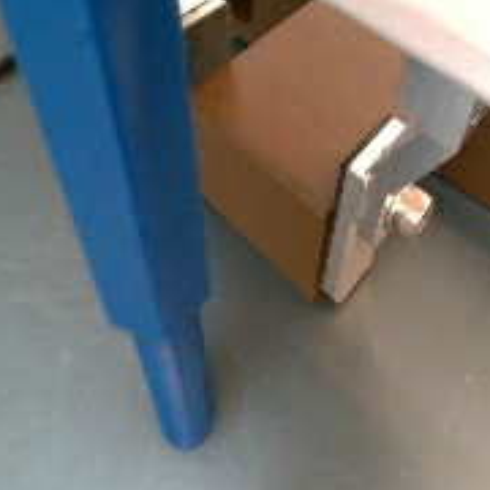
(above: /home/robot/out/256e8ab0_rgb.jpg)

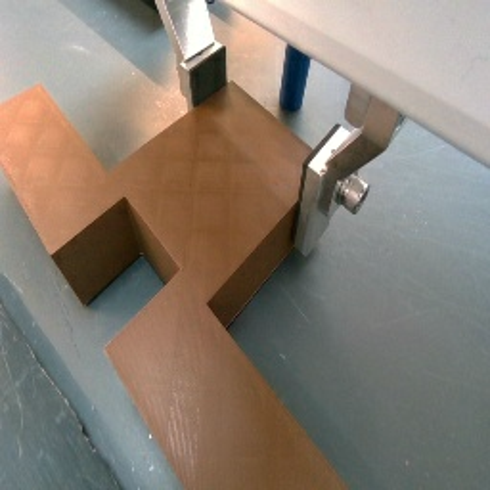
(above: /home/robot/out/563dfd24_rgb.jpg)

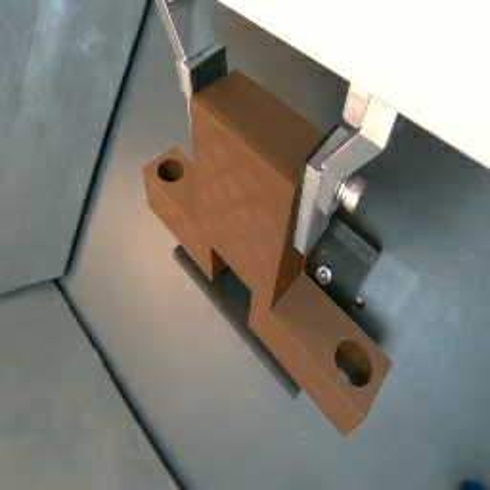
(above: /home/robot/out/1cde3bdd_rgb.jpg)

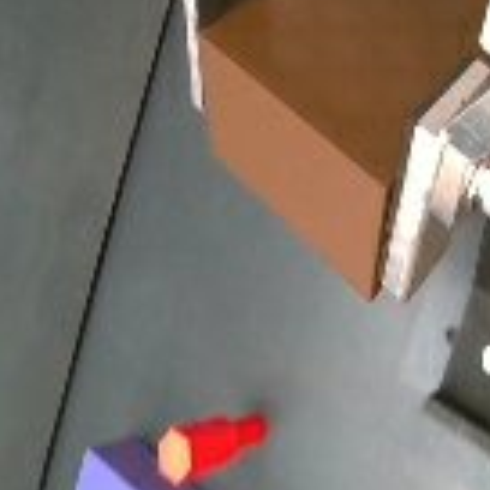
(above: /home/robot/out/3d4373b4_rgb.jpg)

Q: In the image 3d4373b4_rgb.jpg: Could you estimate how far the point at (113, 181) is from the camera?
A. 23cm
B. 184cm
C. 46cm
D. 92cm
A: C
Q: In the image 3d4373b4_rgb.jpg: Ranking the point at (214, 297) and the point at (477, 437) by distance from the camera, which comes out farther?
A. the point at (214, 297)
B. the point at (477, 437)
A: A
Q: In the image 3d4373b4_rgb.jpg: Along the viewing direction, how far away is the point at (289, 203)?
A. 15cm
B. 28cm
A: A
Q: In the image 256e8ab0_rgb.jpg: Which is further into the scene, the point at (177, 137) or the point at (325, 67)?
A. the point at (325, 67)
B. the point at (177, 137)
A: A
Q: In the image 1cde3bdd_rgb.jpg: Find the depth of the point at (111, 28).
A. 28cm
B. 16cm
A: A
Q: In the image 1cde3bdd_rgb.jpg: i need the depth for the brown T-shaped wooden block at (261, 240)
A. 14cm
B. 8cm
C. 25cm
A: A
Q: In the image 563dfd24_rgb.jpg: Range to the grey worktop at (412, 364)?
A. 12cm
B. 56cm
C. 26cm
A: A
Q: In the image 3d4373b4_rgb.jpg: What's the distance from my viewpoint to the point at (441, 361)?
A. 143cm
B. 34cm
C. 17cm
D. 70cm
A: B
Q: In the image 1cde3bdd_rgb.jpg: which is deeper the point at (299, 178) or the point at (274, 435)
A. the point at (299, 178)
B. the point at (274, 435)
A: B
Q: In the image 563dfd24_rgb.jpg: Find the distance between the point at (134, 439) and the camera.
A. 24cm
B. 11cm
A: B
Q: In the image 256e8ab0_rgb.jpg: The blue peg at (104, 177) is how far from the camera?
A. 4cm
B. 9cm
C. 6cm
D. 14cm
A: C
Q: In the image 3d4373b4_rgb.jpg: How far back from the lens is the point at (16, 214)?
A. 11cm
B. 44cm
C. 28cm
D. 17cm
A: B
